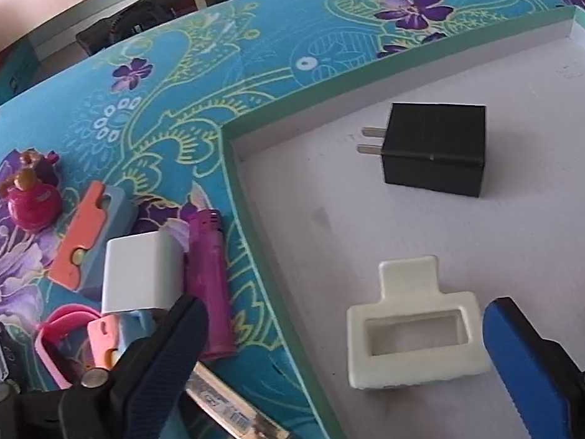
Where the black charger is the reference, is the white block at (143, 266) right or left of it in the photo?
left
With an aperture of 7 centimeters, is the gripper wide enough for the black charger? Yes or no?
yes
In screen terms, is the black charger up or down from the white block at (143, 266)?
up
